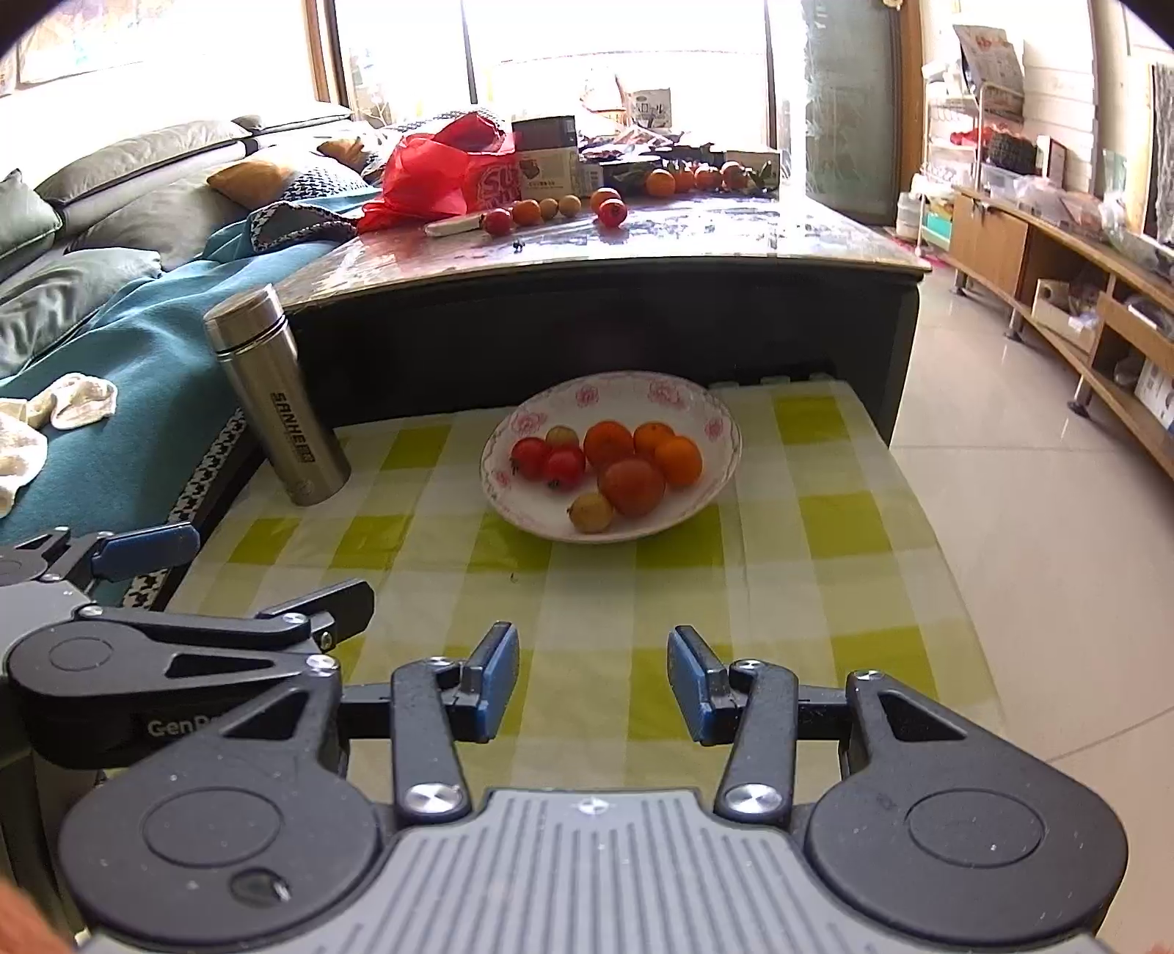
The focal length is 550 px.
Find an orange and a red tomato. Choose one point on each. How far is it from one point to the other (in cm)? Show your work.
Orange: pixel (679, 459), depth ≈ 35.1 cm
Red tomato: pixel (532, 452), depth ≈ 38.3 cm
Difference across the image ≈ 9.9 cm
Depth difference = 38.3 - 35.1 = 3.2 cm
Straight-line distance = sqrt(difference across the image^2 + depth difference^2) = sqrt(9.9^2 + 3.2^2) = 10.4 cm
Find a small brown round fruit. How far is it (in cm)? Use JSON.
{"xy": [593, 514], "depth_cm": 33.3}
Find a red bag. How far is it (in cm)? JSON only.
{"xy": [458, 170], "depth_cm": 57.7}
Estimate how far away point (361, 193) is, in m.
1.038
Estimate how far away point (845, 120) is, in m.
1.980
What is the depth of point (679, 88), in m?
2.019
